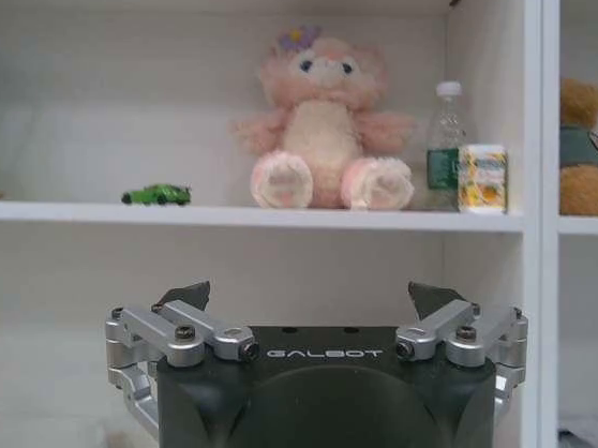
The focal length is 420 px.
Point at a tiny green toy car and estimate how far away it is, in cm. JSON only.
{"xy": [160, 193], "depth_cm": 45.8}
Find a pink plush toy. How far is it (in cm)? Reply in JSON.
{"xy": [324, 84], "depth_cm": 56.2}
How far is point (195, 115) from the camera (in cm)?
68.5
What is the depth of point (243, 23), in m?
0.688
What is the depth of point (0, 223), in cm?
68.0
